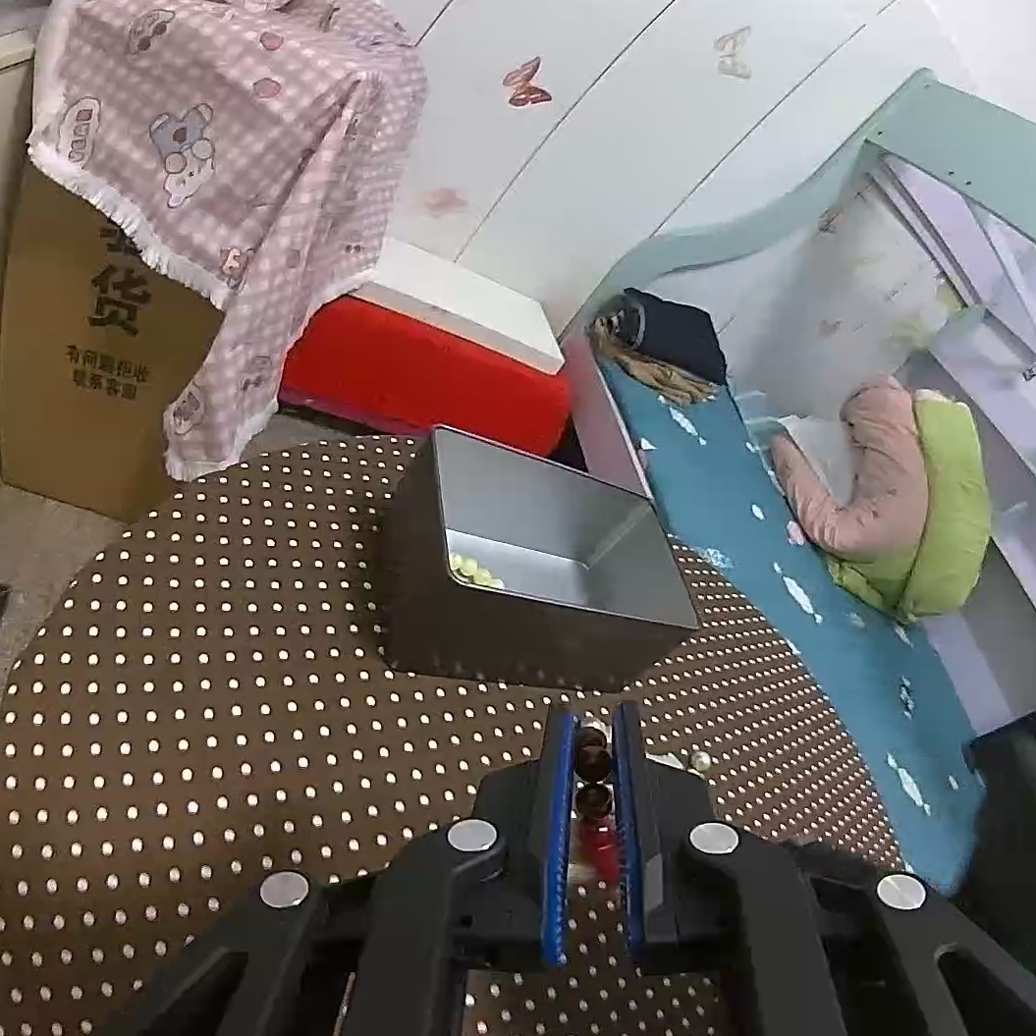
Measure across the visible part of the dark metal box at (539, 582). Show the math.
Physical span ≈ 11.6 cm
Edge pixels: (525, 683), (556, 464)
Apparent span = sqrt((556 - 525)^2 + (683 - 464)^2) = 221 px
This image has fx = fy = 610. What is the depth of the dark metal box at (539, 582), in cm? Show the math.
Distance = focal length * physical span / apparent span = 610 * 11.6 / 221 = 32.0 cm
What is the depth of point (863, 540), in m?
1.482
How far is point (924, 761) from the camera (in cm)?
124.3
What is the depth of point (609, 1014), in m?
0.210
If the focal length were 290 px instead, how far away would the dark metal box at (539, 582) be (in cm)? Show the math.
Distance = focal length * physical span / apparent span = 290 * 11.6 / 221 = 15.2 cm
